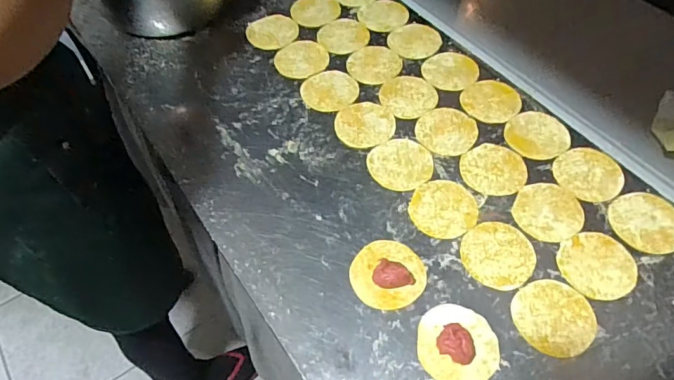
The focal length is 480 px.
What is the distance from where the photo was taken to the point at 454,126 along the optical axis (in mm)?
665

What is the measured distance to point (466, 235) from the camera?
57.0cm

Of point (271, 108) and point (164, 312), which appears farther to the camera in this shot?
point (164, 312)

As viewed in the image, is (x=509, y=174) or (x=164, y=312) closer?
(x=509, y=174)

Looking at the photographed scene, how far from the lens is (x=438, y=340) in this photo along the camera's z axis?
19.47 inches

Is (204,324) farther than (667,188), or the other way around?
(204,324)

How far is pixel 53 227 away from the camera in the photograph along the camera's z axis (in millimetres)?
640

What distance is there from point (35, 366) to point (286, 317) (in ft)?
3.715

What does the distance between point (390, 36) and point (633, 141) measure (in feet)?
1.268

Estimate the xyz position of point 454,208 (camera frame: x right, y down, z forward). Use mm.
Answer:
(145, 22, 593)

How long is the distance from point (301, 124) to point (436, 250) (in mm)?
259

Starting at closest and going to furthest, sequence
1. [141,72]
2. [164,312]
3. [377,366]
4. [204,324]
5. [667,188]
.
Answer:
[377,366]
[667,188]
[141,72]
[164,312]
[204,324]

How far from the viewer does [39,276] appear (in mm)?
685

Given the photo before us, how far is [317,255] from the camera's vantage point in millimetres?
562

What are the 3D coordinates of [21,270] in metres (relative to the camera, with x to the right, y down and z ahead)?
(-0.439, 0.112, 0.667)

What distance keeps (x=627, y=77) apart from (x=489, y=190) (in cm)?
29.5

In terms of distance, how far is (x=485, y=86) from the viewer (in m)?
0.705

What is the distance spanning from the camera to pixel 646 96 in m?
0.674

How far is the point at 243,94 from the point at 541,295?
1.583ft

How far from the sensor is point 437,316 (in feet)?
1.688

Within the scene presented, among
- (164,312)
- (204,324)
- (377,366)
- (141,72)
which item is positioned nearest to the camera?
(377,366)

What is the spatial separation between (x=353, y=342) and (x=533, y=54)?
543mm

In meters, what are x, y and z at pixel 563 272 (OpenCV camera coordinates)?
(0.256, 0.093, 0.542)
